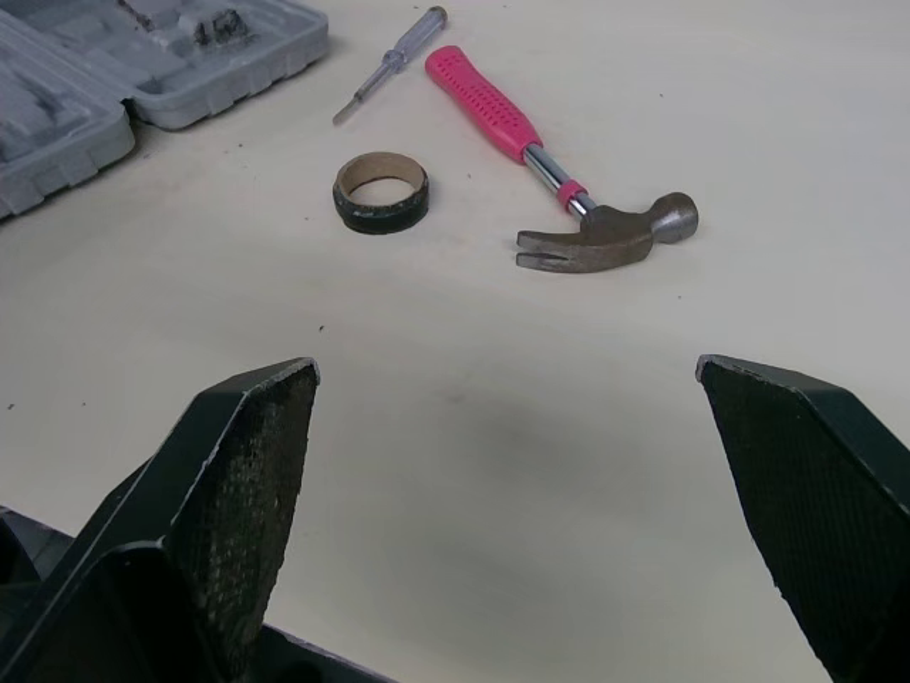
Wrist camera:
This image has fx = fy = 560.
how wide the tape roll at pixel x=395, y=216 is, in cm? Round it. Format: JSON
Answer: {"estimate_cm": 4}
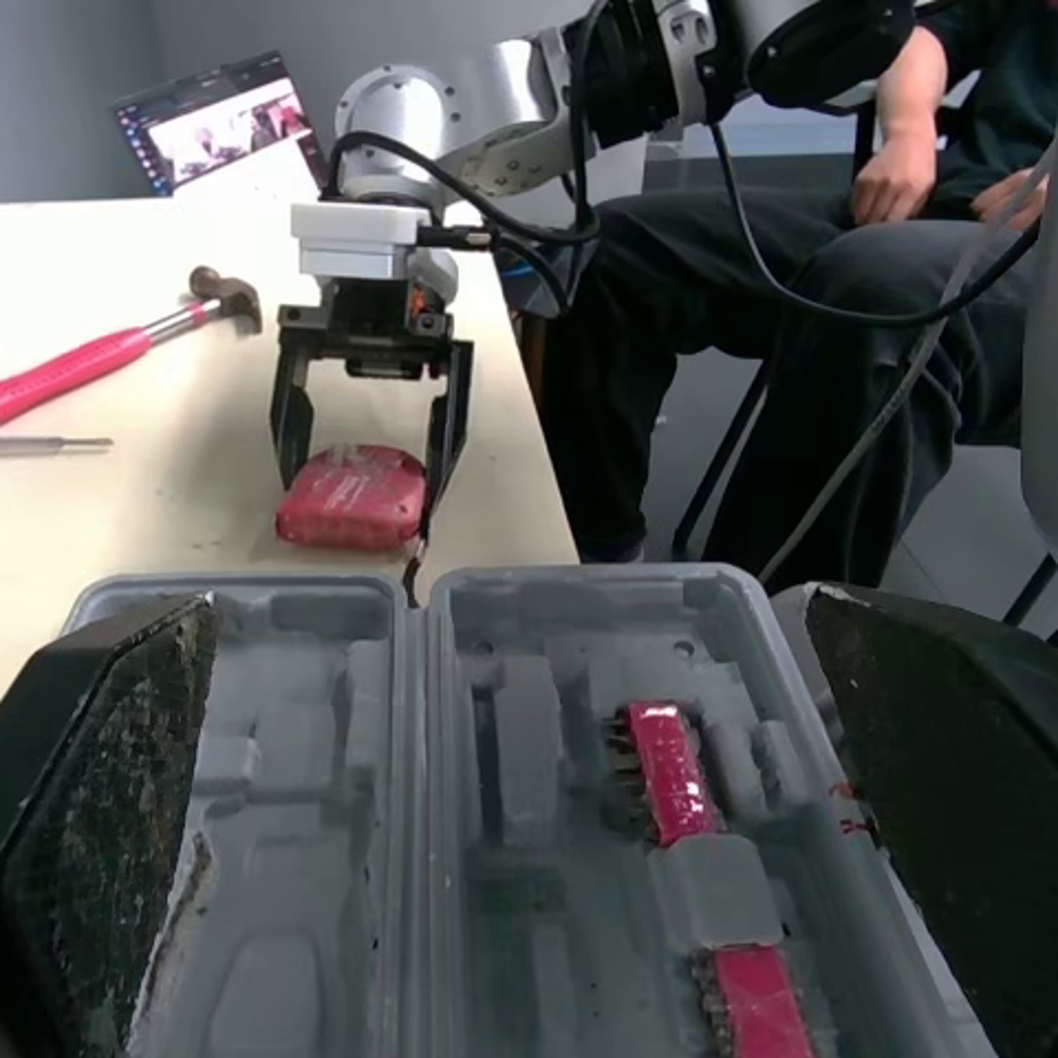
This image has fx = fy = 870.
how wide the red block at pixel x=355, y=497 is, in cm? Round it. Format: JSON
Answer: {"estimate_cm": 6}
